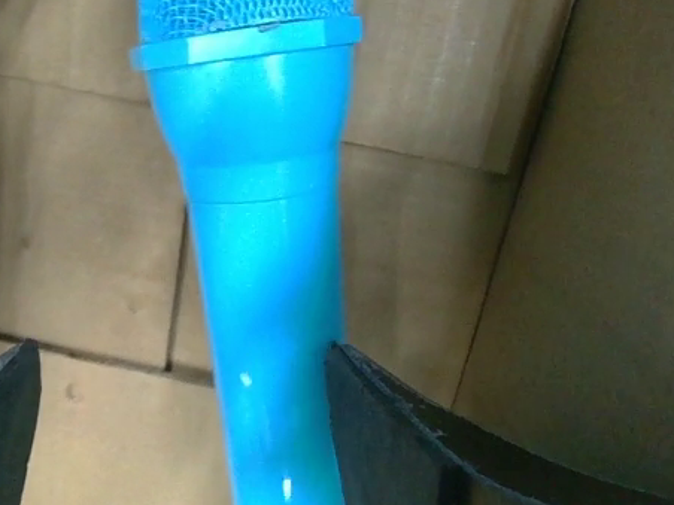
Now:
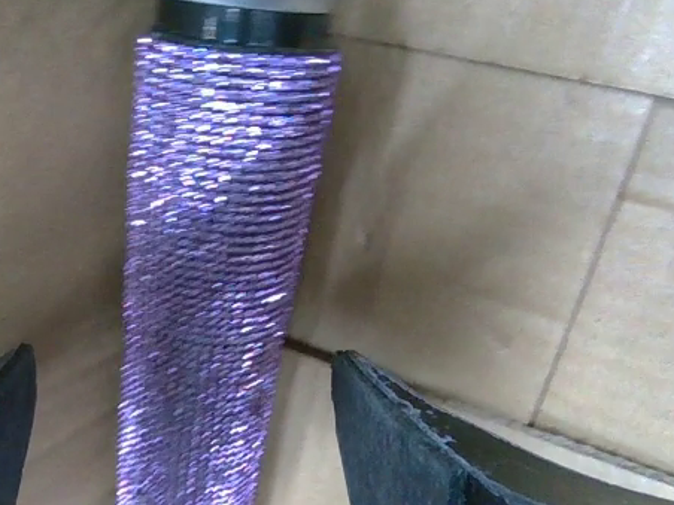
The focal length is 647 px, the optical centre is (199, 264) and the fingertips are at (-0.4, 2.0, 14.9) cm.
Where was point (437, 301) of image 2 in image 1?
[83, 280]
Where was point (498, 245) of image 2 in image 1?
[118, 231]
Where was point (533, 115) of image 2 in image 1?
[129, 133]
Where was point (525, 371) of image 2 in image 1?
[155, 328]
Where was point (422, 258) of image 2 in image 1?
[66, 247]
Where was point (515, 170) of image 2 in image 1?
[120, 173]
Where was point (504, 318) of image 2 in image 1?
[133, 287]
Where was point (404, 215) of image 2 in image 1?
[46, 213]
